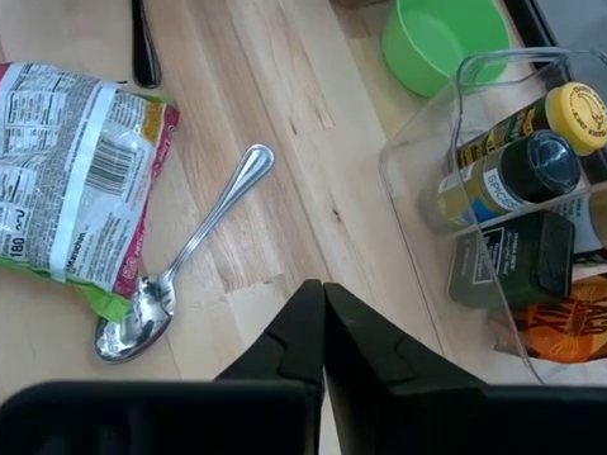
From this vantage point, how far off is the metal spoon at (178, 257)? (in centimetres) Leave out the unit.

27

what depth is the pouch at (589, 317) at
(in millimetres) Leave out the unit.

289

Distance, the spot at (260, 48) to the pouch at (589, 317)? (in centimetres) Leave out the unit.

31

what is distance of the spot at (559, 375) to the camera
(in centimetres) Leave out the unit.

37

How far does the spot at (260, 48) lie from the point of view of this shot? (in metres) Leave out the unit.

0.33

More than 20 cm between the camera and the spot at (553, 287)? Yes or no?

yes

